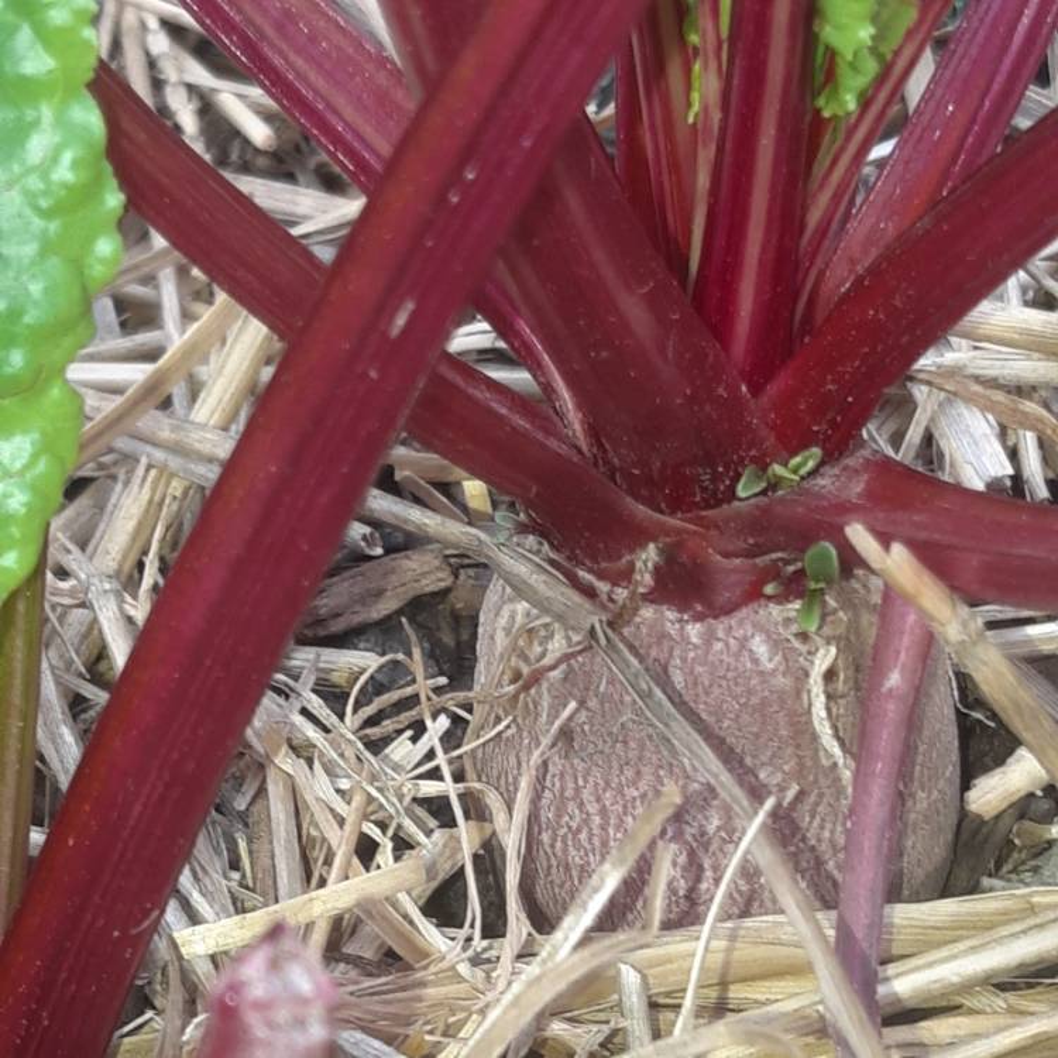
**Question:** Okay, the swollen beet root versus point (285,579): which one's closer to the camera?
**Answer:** Point (285,579)

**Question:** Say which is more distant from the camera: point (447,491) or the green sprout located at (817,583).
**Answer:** Point (447,491)

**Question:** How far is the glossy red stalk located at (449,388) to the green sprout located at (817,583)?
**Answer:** 6.6 centimeters

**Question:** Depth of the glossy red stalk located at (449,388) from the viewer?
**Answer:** 33.3 centimeters

